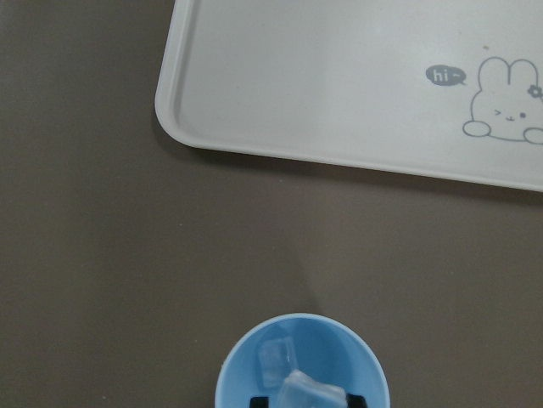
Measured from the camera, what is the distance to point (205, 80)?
0.292m

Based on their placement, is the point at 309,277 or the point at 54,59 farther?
the point at 54,59

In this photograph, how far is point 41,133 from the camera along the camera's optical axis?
0.955ft

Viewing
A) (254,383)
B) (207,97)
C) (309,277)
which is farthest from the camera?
(207,97)

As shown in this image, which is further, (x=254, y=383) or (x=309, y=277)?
(x=309, y=277)

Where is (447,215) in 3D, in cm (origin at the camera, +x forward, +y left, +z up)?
(26.8, -11.9, -0.9)

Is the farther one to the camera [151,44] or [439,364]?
[151,44]

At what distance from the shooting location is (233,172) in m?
0.279

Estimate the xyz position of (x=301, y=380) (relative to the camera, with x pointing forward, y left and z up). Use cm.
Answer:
(16.8, -1.2, -7.6)

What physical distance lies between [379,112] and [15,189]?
26.9 cm

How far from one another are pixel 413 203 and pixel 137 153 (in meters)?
0.199

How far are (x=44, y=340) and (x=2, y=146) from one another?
145mm

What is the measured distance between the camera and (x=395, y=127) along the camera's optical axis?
0.916 ft

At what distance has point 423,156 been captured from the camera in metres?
0.274

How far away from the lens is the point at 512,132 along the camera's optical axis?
0.901 ft

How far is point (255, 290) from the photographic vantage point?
0.866ft

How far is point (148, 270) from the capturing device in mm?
269

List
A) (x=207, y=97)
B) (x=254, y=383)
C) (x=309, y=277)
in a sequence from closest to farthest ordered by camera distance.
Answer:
(x=254, y=383)
(x=309, y=277)
(x=207, y=97)

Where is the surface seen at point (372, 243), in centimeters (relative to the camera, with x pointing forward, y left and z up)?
(26.6, -6.8, -2.8)

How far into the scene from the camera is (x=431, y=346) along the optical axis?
0.830 ft

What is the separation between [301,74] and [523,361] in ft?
0.798

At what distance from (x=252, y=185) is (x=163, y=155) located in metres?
0.069

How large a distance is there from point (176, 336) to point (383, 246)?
151 millimetres
